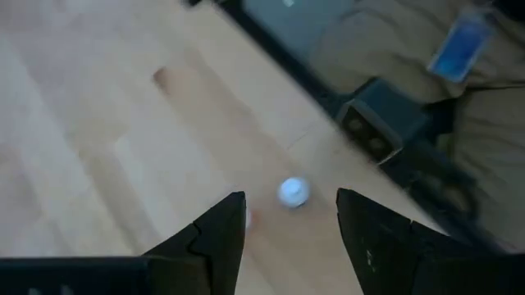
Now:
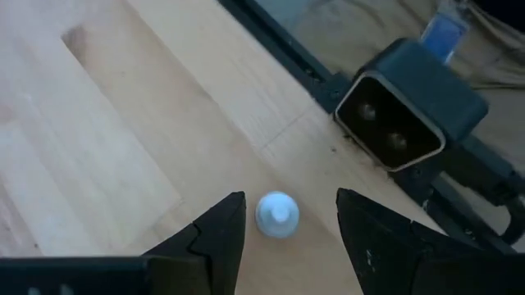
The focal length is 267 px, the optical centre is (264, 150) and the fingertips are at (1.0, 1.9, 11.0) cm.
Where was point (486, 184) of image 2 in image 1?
[441, 174]
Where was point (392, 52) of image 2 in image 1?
[365, 89]
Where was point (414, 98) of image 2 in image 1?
[380, 118]
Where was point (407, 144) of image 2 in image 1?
[383, 146]
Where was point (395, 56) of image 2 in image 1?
[367, 92]
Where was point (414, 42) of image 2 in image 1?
[382, 81]
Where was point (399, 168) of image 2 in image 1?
[382, 162]
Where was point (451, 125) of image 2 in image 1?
[404, 134]
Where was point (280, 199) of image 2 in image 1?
[297, 182]
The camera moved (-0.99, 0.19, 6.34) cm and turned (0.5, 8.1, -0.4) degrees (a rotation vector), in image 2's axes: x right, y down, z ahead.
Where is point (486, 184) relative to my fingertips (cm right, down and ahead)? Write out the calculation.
Match in image 1: (441, 174)
Lens distortion: small
Corrected for the turn = (441, 174) rotated by (-0.5, -8.1, 0.4) degrees = (391, 175)
Disparity in x = 391 − 486 = -95 px
Pixels from centre = 391 − 264 = 127 px
Depth = (focal length × move right − pixels from centre × move ahead) / disparity = (267 × (-0.99) − 127 × 6.34) / (-95) = (-264.33 − 805.18) / (-95) = -1069.51 / (-95) = 11.3 cm
Right of the camera = (x − centre x) × depth / focal length = (486 − 264) × 11.3 / 267 = 9.4 cm
Down from the camera = (y − centre y) × depth / focal length = (184 − 150) × 11.3 / 267 = 1.4 cm
Offset = (right, down, depth) − fingertips = (9.4, 1.4, 11.3) − (1.0, 1.9, 11.0) = (8.4, -0.5, 0.3) cm
Would closing now pinch that exact spot? no
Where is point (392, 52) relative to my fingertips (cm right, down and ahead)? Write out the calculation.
Match in image 1: (365, 89)
Lens distortion: small
Corrected for the turn = (365, 89) rotated by (-0.5, -8.1, 0.4) degrees = (324, 94)
Disparity in x = 324 − 392 = -68 px
Pixels from centre = 324 − 264 = 60 px
Depth = (focal length × move right − pixels from centre × move ahead) / disparity = (267 × (-0.99) − 60 × 6.34) / (-68) = (-264.33 − 380.4) / (-68) = -644.73 / (-68) = 9.5 cm
Right of the camera = (x − centre x) × depth / focal length = (392 − 264) × 9.5 / 267 = 4.6 cm
Down from the camera = (y − centre y) × depth / focal length = (52 − 150) × 9.5 / 267 = -3.5 cm
Offset = (right, down, depth) − fingertips = (4.6, -3.5, 9.5) − (1.0, 1.9, 11.0) = (3.6, -5.4, -1.5) cm
Would closing now pinch that exact spot? no
